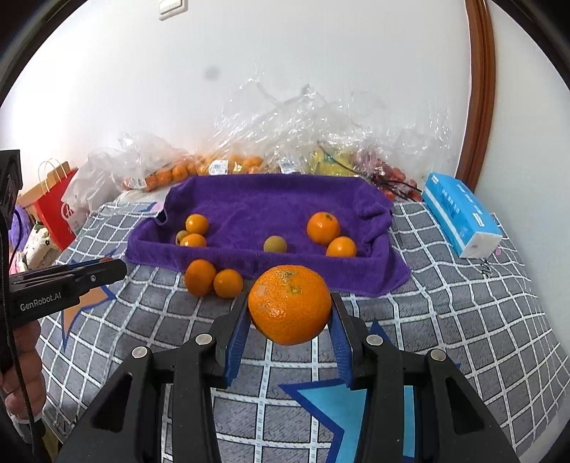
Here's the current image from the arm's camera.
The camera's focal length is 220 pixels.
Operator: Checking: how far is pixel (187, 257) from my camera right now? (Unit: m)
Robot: 0.246 m
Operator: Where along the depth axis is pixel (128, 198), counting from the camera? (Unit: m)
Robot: 0.438 m
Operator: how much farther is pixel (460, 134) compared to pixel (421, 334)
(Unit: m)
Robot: 0.234 m
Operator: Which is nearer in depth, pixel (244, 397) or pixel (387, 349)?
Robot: pixel (387, 349)
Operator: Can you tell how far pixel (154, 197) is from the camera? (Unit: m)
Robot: 0.427 m
